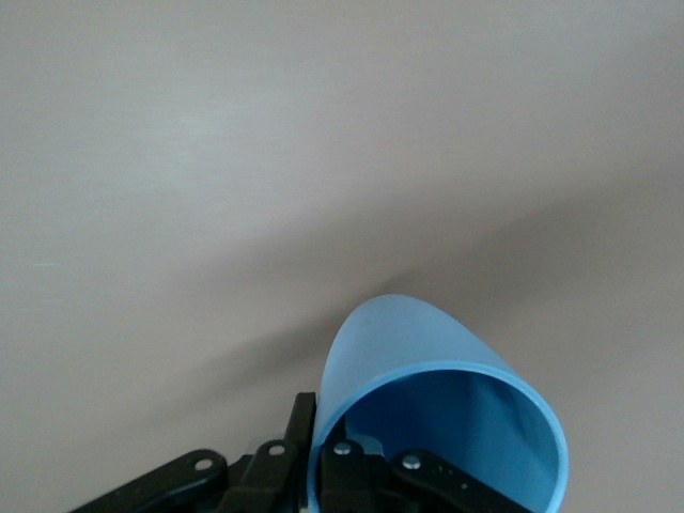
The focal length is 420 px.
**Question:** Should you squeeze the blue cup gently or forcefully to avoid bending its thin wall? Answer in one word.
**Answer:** Gently

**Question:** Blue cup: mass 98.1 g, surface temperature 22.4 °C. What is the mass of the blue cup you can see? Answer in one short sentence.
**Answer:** The blue cup has a mass of 98.1 g.

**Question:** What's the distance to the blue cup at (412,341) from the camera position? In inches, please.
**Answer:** About 5.8 inches.

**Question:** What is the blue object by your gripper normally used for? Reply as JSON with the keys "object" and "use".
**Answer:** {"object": "cup", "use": "holding drinks"}

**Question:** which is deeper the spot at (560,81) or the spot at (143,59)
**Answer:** The spot at (560,81).

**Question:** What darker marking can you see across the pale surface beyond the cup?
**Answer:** Soft, blurry shadows

